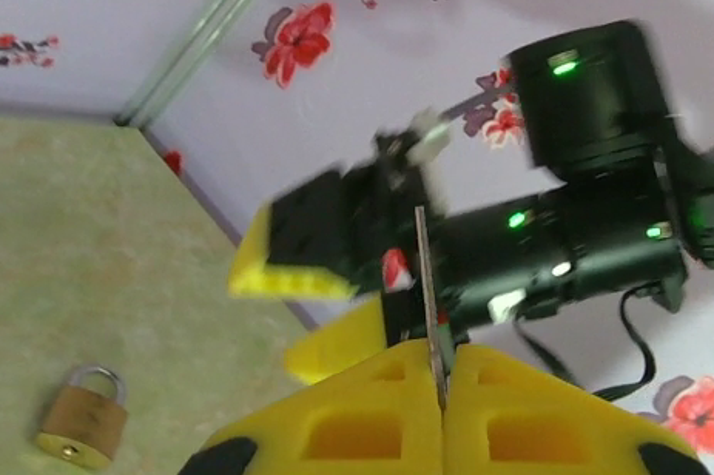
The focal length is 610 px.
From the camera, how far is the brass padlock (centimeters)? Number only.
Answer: 38.1
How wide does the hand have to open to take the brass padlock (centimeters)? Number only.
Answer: 4.6
